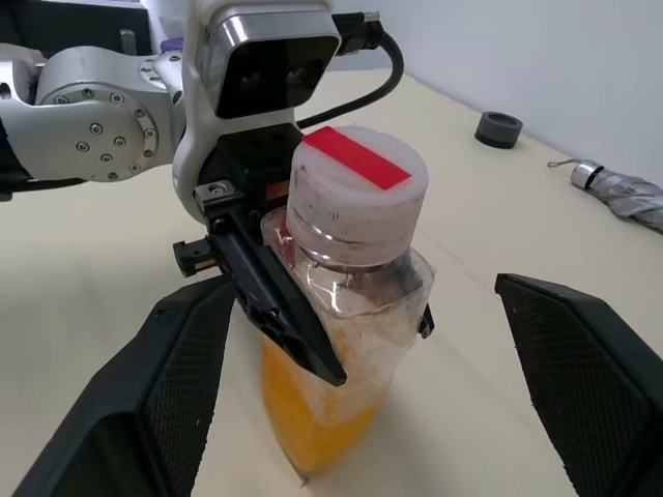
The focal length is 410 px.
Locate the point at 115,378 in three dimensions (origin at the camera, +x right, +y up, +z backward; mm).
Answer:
(-32, -20, -62)

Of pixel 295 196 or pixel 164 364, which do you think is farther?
pixel 295 196

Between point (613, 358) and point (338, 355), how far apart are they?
7.7cm

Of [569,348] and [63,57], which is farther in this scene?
[63,57]

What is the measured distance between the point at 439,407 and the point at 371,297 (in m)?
0.165

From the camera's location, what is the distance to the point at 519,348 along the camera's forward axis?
0.095 meters

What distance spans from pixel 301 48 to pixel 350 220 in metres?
0.070

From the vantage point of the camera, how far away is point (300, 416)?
183 millimetres

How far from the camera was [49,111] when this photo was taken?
0.190 metres

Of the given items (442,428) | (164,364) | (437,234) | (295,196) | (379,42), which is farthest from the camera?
(437,234)

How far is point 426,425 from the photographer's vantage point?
0.240m

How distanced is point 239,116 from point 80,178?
12.0 centimetres

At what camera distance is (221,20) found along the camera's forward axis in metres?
0.129

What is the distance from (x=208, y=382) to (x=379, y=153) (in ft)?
0.257

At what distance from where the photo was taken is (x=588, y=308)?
2.94 inches

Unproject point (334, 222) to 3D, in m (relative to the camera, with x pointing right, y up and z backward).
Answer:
(0.002, 0.007, -0.111)

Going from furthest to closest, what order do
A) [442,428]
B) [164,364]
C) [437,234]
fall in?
[437,234]
[442,428]
[164,364]

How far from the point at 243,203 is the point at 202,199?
0.052 feet

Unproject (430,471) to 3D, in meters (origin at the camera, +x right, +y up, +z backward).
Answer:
(0.057, -0.121, -0.218)

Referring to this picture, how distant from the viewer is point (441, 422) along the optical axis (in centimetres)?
24.3

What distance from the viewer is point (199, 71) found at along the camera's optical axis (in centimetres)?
14.9

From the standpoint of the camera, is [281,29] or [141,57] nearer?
[281,29]

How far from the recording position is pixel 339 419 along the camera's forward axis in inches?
6.89
